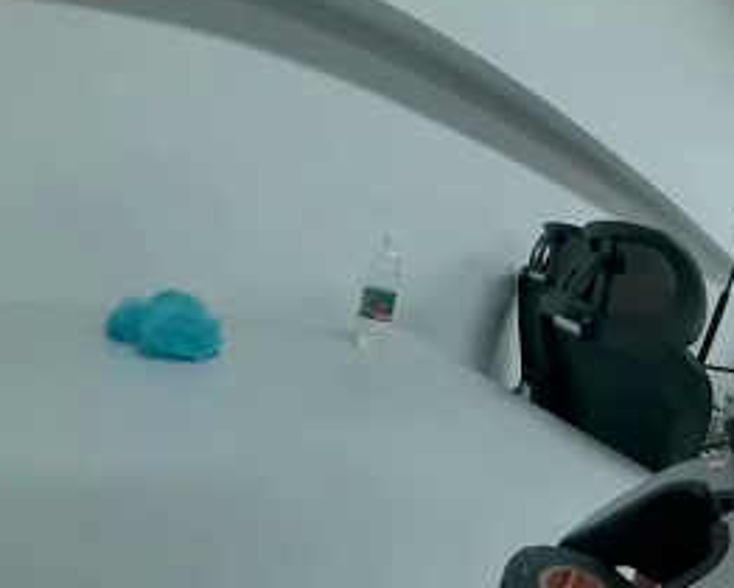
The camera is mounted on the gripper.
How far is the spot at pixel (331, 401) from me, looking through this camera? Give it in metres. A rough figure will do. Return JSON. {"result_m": 0.56}
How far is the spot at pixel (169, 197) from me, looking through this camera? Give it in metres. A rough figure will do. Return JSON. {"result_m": 0.94}
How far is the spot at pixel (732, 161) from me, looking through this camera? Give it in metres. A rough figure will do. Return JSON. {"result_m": 1.73}
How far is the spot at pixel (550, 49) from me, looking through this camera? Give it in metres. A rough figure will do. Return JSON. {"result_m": 1.12}
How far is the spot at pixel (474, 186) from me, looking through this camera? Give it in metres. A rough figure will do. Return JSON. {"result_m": 1.26}
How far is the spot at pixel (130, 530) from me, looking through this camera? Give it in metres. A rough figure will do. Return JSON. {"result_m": 0.26}
